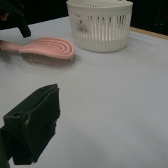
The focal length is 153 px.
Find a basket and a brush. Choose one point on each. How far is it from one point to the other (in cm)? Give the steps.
Basket: pixel (101, 26), depth: about 31.9 cm
Brush: pixel (50, 49), depth: about 30.5 cm
Offset in the image plane: about 11.4 cm
Depth offset = 31.9 - 30.5 = 1.4 cm
Total distance = sqrt(offset in the image plane^2 + depth offset^2) = sqrt(11.4^2 + 1.4^2) = 11.5 cm
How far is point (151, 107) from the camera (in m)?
0.217
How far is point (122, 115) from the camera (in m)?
0.206
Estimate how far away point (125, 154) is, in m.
0.161
